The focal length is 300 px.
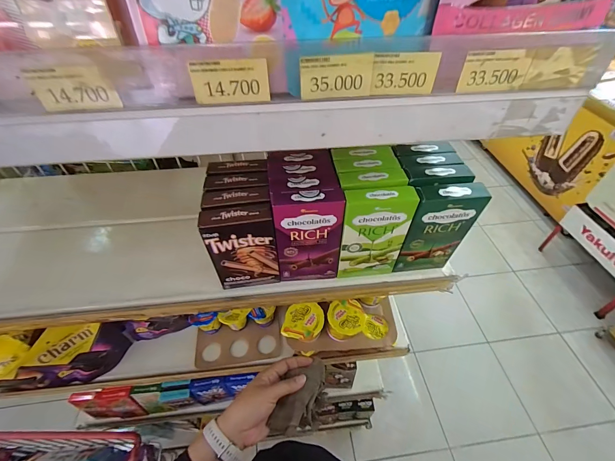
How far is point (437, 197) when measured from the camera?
0.352 m

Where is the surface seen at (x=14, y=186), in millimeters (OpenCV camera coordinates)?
(-586, -87, 596)

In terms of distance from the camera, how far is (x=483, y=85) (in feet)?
0.754

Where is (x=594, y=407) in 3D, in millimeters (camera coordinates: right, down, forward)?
(1281, 789, 1327)

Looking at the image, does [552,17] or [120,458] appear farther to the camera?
[120,458]

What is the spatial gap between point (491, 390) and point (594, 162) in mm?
1381

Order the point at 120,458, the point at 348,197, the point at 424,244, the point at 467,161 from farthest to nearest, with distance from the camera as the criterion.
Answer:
the point at 467,161 > the point at 120,458 > the point at 424,244 > the point at 348,197

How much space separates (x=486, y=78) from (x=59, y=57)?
30.4 centimetres

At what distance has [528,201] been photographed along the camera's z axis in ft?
6.938

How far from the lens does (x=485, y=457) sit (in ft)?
4.095

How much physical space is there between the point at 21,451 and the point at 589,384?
2.096m

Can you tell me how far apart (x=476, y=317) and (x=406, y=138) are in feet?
5.403

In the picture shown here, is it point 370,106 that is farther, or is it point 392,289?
point 392,289

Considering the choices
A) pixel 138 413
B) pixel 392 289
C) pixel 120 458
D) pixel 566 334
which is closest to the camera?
pixel 392 289

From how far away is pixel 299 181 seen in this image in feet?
1.214

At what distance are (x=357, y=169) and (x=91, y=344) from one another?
619 mm

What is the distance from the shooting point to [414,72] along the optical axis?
218mm

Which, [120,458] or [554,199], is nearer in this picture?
[120,458]

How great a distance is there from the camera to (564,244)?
1818 millimetres

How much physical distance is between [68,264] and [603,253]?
85.83 inches

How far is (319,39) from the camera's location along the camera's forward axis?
0.662 feet

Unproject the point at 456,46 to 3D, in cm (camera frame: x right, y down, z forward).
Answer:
(11.4, -14.0, 22.7)

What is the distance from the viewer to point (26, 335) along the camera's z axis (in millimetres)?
563
